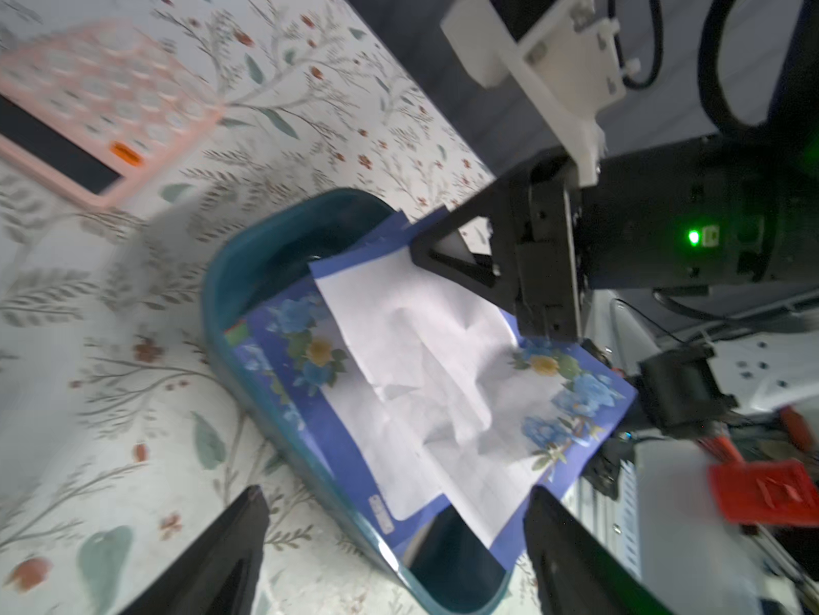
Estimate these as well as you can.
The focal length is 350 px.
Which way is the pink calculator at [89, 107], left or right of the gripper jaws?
Left
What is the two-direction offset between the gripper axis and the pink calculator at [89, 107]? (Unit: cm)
Left: 18 centimeters and up: 9 centimeters
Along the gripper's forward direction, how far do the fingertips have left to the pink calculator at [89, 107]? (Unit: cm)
17 centimeters
